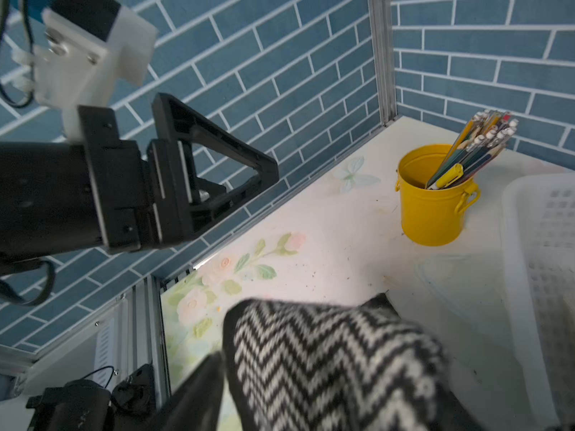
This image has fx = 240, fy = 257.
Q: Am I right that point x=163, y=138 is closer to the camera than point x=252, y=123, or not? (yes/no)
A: yes
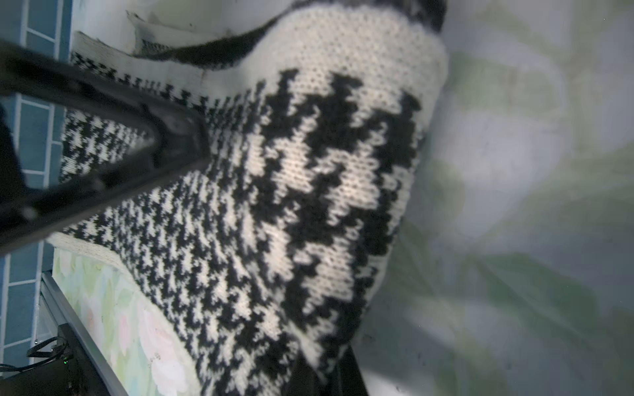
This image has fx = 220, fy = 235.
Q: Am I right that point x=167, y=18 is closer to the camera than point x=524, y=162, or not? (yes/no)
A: no
